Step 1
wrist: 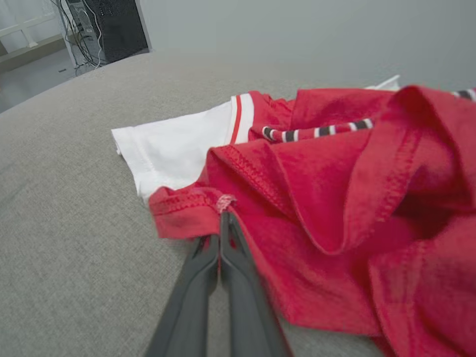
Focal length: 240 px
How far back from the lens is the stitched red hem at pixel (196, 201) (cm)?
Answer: around 10.8 cm
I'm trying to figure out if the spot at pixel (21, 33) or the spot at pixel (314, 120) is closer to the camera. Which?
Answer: the spot at pixel (314, 120)
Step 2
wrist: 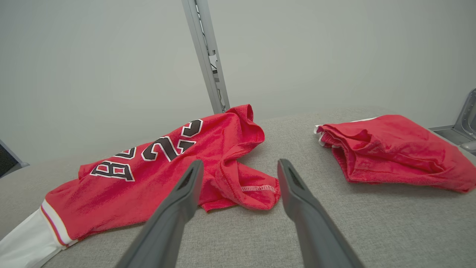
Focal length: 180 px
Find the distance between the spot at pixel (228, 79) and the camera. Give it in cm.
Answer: around 66.1 cm
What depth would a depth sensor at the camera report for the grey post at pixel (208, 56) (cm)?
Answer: around 61.9 cm
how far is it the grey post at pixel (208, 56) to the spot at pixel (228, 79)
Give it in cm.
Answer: around 9.9 cm
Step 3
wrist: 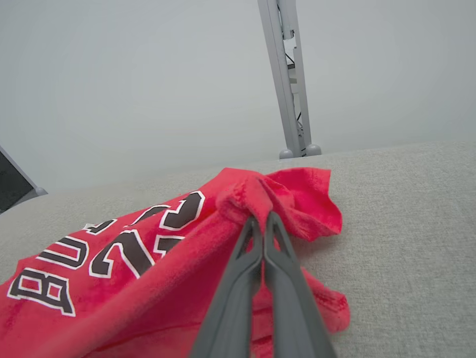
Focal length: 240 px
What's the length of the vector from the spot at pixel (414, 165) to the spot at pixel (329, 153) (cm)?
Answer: around 38.5 cm
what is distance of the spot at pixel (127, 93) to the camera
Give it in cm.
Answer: around 68.5 cm
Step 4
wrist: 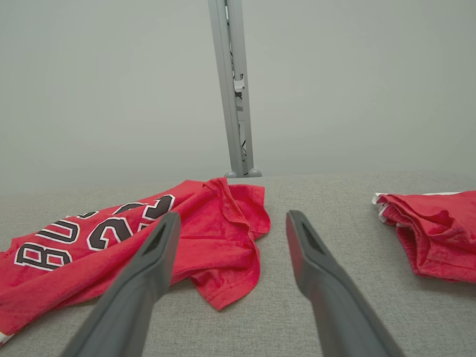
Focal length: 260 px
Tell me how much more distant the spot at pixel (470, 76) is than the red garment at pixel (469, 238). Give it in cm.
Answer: around 40.8 cm
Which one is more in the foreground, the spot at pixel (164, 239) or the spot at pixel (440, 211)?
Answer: the spot at pixel (164, 239)
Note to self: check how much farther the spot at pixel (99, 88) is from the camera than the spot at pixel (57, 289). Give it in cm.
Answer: around 47.3 cm
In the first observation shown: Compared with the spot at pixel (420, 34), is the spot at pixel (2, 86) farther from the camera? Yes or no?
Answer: yes
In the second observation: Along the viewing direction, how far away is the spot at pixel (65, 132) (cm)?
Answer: around 75.8 cm
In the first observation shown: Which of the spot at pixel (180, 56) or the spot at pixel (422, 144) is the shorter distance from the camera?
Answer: the spot at pixel (422, 144)
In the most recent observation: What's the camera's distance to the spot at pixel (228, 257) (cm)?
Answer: around 25.3 cm
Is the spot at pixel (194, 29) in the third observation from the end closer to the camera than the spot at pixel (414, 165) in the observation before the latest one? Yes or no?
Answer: no
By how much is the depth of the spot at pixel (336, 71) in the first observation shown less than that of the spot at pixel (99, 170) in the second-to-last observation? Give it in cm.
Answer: 52.2 cm
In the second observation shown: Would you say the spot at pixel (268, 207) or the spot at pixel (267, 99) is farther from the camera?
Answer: the spot at pixel (267, 99)
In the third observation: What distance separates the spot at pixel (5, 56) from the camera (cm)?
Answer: around 70.2 cm
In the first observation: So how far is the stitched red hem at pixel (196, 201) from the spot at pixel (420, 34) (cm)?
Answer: around 58.5 cm
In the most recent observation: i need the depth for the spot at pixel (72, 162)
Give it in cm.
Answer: around 81.4 cm
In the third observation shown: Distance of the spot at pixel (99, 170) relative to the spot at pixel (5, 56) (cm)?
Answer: around 37.4 cm
